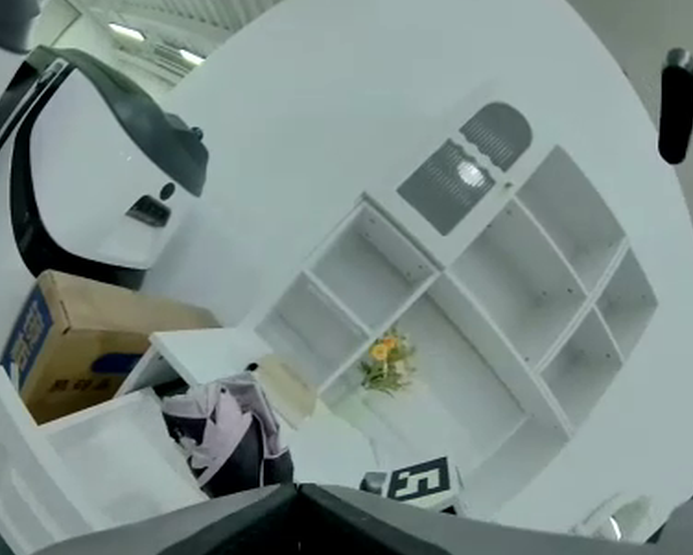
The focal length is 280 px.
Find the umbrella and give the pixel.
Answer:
(233, 434)

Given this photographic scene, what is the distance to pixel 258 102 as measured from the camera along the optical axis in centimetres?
118.3

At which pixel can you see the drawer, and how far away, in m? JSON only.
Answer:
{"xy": [74, 467], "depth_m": 0.224}

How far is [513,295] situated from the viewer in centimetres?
104.4

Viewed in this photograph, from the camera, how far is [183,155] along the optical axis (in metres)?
0.680

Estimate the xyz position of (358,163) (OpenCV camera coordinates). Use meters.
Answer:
(0.054, -0.456, 1.134)

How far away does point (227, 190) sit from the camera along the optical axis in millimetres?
1110

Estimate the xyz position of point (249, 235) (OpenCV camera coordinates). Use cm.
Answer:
(-37.6, -17.9, 108.2)

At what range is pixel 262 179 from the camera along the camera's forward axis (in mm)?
1120

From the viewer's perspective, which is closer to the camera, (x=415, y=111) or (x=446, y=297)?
(x=446, y=297)

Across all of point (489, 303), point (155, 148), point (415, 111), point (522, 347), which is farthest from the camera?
point (415, 111)

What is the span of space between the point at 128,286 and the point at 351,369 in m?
0.832

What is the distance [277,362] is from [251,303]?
18.30 inches

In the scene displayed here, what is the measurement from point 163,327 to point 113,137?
0.464 meters

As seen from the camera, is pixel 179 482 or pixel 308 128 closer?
pixel 179 482

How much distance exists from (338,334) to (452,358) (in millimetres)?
445

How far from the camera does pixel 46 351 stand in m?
0.305

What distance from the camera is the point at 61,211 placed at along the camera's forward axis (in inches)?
17.54

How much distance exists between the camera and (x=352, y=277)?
1.030 metres
